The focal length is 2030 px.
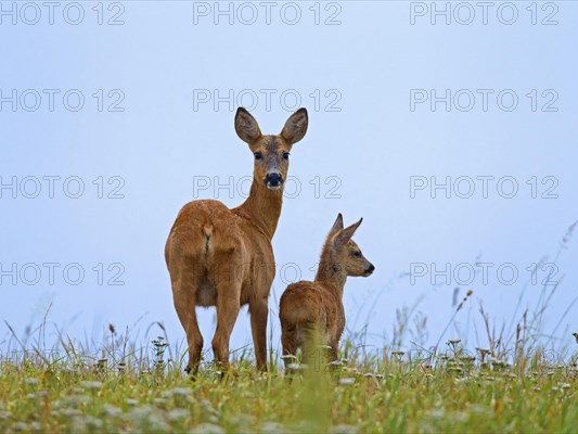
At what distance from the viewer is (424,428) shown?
11.3m

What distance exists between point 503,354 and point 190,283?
302 centimetres

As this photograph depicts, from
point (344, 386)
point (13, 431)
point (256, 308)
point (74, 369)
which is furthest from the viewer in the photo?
point (256, 308)

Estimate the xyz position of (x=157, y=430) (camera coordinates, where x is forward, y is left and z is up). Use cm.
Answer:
(1075, 69, -113)

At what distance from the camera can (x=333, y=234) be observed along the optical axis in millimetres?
24076

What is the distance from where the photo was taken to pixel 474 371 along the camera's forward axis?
655 inches

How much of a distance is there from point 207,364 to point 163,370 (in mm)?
1777

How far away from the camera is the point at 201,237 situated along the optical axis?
19114 millimetres

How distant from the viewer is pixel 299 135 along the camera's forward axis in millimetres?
23812

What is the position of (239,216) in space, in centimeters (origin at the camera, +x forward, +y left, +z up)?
(2169, 53, 1)

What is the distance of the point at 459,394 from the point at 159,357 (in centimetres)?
428

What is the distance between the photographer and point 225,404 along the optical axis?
12.2m

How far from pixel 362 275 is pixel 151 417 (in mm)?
13669

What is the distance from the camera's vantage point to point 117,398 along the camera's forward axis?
43.1 feet

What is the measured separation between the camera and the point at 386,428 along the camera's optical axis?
11568mm

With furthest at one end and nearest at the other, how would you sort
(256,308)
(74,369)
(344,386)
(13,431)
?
(256,308) > (74,369) > (344,386) > (13,431)

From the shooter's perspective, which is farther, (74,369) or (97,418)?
(74,369)

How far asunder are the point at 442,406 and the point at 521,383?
6.76 feet

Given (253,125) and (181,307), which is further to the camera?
(253,125)

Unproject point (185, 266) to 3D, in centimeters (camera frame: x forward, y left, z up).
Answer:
(1913, 97, -46)

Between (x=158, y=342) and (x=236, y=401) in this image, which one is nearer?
(x=236, y=401)

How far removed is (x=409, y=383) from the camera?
15.8 m

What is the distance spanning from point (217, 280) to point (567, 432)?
7.58 m
